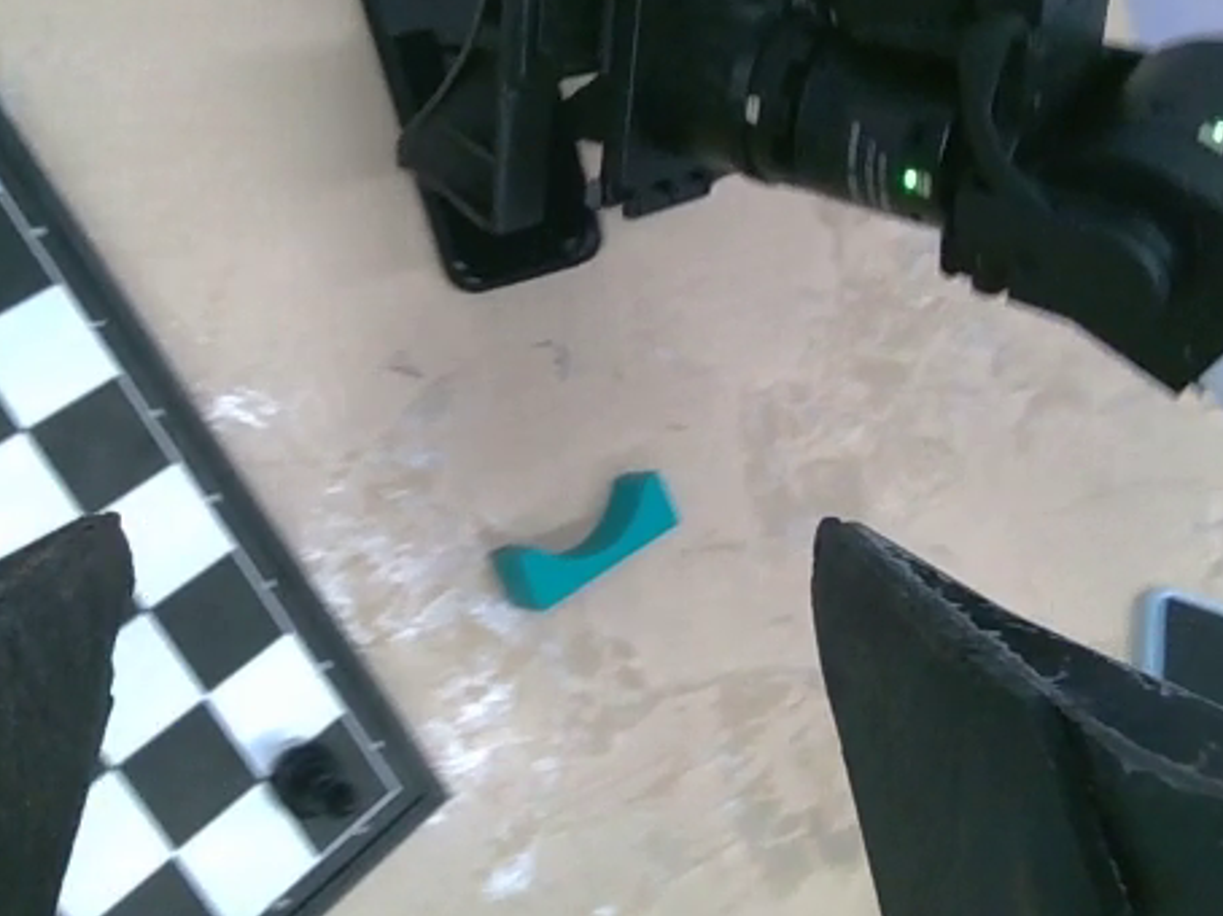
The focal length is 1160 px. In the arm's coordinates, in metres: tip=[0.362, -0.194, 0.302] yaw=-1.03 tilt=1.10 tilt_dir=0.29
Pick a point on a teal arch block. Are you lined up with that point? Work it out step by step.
Teal arch block: pixel (542, 575)
Spot straight below the gripper: (122, 566)
Error right in the picture: about 0.154 m
Error up in the picture: about 0.000 m
Picture right, in the arm's axes = (cos(yaw), sin(yaw)) = (cos(-1.03), sin(-1.03)) = (0.515, -0.857)
Picture up, in the arm's axes = (-sin(yaw), cos(yaw)) = (0.857, 0.515)
Move = error right * picture right + error up * picture up = 0.154 * (0.515, -0.857) + 0.000 * (0.857, 0.515) = (0.079, -0.132) m
Target = tip + move = (0.362, -0.194) + (0.079, -0.132) = (0.441, -0.326) m
Distance to move = sqrt(0.079^2 + (-0.132)^2) = 0.154 m
Lined up (within 0.02 m)? 0.154 >= 0.02, so no
